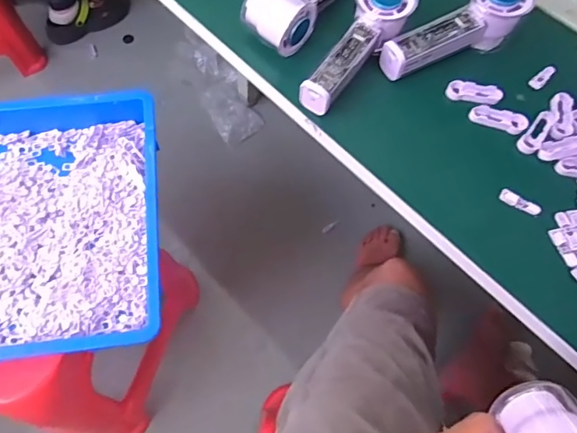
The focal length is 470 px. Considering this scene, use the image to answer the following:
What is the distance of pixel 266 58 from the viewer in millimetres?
490

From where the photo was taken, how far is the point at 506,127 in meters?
0.473

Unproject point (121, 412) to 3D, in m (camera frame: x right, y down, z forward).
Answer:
(-0.303, 0.350, 0.865)

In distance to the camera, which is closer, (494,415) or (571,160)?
(494,415)

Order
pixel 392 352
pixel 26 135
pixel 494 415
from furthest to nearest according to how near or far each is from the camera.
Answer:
pixel 26 135 → pixel 392 352 → pixel 494 415

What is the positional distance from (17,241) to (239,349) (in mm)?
541

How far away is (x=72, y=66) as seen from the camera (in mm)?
1301

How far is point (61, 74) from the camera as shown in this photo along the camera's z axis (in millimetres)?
1292

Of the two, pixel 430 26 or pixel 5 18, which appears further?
pixel 5 18

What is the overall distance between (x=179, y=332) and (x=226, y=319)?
0.351 feet

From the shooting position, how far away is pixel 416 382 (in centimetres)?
58.1

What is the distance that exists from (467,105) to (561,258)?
0.530ft

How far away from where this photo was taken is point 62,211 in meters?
0.665

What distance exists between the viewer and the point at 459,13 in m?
0.473

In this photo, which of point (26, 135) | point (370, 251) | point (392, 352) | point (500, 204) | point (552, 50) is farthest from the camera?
point (370, 251)

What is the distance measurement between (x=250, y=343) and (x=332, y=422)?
0.543 meters

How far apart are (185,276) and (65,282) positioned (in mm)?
480

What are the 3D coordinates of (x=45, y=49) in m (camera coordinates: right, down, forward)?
(-0.721, -0.495, 1.298)

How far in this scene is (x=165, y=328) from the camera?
3.476ft

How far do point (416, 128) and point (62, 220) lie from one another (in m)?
0.499

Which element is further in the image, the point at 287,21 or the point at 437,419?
the point at 437,419

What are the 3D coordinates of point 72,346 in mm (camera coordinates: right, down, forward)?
(-268, 158, 576)

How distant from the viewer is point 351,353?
57.5 cm
